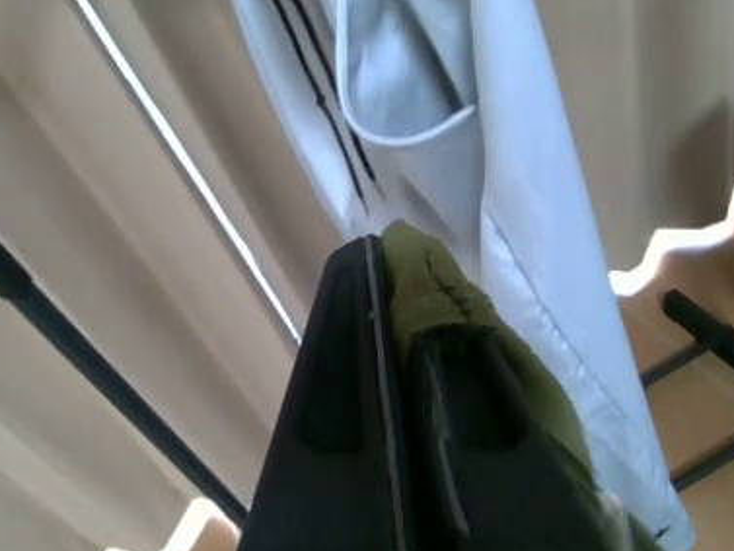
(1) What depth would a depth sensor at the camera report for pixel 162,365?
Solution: The camera depth at pixel 162,365 is 80.6 cm.
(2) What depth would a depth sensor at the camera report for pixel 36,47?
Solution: The camera depth at pixel 36,47 is 54.9 cm.
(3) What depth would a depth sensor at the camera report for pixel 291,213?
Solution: The camera depth at pixel 291,213 is 76.4 cm.
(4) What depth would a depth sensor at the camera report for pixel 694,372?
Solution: The camera depth at pixel 694,372 is 97.0 cm.
